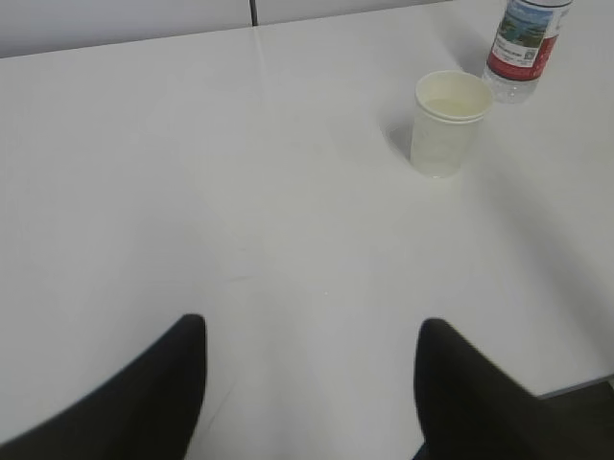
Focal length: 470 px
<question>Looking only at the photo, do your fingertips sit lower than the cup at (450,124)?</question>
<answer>yes</answer>
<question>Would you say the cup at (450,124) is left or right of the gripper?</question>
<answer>right</answer>
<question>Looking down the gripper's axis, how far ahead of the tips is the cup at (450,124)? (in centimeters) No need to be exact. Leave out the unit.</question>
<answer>32</answer>
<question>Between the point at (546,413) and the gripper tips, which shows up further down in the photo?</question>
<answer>the point at (546,413)</answer>
